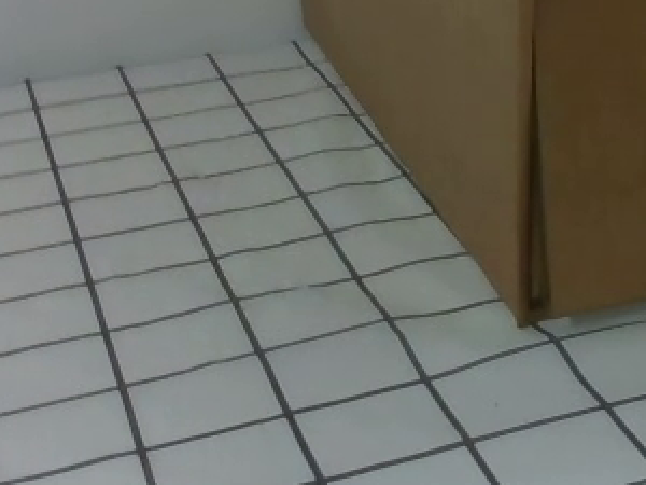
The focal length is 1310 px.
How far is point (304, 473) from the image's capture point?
1.282 ft

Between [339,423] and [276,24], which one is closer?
[339,423]

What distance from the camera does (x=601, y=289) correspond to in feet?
1.448

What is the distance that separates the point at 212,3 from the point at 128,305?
26.0cm

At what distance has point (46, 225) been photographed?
22.24 inches

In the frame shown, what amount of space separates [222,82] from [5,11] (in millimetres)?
110

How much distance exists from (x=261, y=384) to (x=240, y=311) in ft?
0.171

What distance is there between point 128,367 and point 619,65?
0.632 feet

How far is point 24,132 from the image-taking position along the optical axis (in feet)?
2.161

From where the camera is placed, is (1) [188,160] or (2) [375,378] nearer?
(2) [375,378]

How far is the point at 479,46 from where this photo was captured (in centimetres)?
43.3

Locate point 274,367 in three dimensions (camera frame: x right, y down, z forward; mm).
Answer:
(-17, 42, 446)

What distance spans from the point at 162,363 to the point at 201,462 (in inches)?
2.45

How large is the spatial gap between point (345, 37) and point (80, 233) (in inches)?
6.42

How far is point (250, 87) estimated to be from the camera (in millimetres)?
685

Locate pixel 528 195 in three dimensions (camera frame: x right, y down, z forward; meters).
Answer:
(0.067, -0.016, 0.425)

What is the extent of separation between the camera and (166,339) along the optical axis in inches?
18.55

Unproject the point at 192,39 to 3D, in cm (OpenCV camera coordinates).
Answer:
(-6.7, -10.6, 71.8)

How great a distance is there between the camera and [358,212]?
54.6 centimetres

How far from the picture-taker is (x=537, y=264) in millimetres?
437

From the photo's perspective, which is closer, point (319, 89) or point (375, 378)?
point (375, 378)
